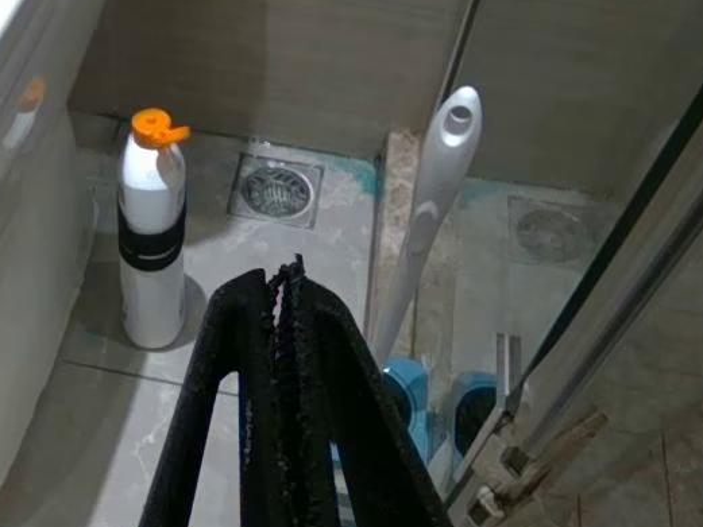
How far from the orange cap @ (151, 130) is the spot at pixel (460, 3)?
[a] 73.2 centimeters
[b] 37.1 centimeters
b
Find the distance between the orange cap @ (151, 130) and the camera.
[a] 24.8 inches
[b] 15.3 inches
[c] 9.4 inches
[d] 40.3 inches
a
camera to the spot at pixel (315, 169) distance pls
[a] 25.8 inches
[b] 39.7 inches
b
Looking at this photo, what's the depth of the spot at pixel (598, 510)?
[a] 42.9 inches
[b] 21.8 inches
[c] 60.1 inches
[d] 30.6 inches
d
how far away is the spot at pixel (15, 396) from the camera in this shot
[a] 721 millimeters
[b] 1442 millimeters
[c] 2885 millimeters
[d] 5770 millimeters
a
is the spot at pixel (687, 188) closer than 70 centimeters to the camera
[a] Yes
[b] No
a
